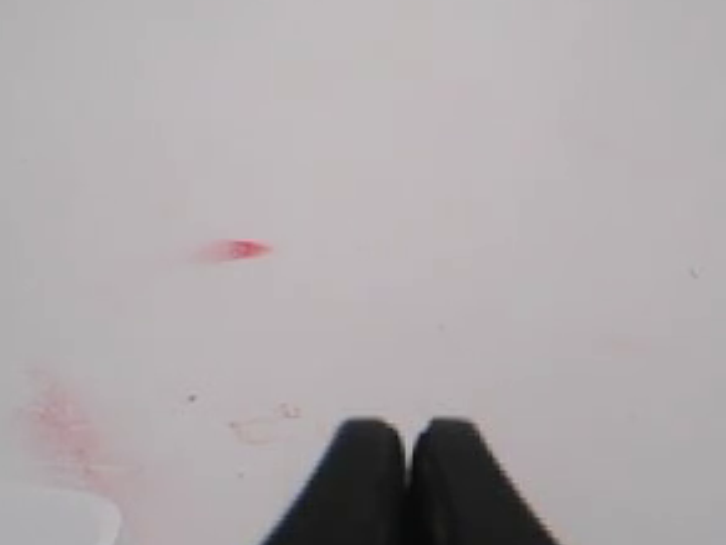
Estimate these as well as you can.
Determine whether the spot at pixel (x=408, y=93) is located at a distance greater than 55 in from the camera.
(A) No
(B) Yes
A
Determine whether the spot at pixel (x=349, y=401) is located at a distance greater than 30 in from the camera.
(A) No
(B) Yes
A
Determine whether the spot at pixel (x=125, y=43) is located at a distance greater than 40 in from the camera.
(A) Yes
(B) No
B
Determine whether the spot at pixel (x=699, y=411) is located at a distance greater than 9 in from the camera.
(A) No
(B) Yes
B
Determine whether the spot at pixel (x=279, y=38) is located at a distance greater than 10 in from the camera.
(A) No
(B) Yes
B
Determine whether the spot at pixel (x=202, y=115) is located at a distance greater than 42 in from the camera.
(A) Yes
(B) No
B
